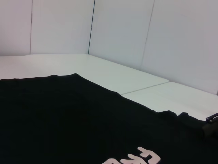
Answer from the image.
- Please determine how far apart the surface at (98, 131) and the shirt at (68, 119) are. (in inches)
- Straight line: 3.0 inches.
- What is the direct line distance between the surface at (118, 138) and the surface at (110, 17)? (in inches)
- I'd say 32.2 inches.
- Estimate the real-world distance between the surface at (70, 29) and the surface at (12, 152). (in inches)
- Best guess: 33.8 inches.
- Who is nearer to the camera, the surface at (108, 91) or the surface at (98, 131)?
- That would be the surface at (98, 131).
- please estimate depth for the shirt at (68, 119)
(in inches)
- I'd say 17.7 inches.
